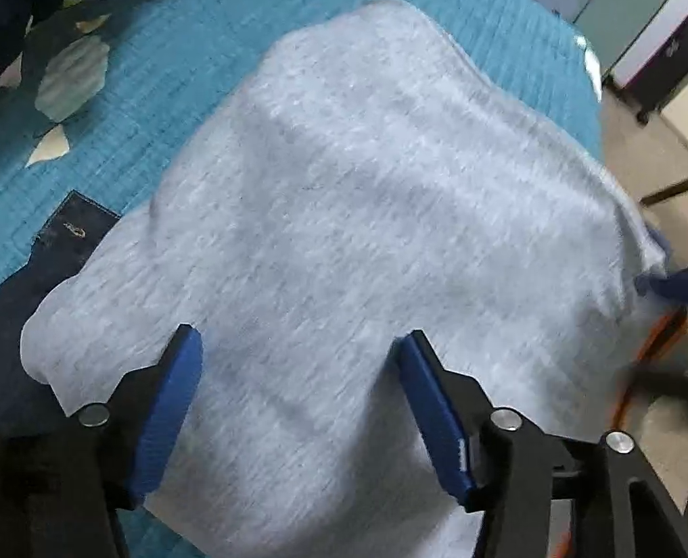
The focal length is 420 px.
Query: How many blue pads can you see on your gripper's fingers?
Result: Two
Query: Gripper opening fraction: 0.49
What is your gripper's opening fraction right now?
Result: 0.49
Query: is the grey sweatshirt at <370, 230> further away than 30 cm from cam
(yes/no)
Result: No
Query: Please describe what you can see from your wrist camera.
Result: A light grey piece of fabric, probably a garment, is spread over a teal cover with a leaf-like pattern. A dark garment lies beside it on the left, and my black gripper fingers with blue pads are at the bottom. Part of a pale floor shows on the right.
Query: i need the depth for the spot at pixel <421, 496>
Tell me briefly.
Result: 11.2 cm from the camera.
Query: Give the depth of the spot at pixel <68, 269> relative to the camera. Tell me briefly.
Result: Approximately 21.6 cm.
Query: How far from the spot at pixel <337, 324> is the grey sweatshirt at <370, 230>? Answer in a sentence.
Result: That's roughly 3.2 cm.
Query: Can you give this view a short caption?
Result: Grey garment on a teal cover
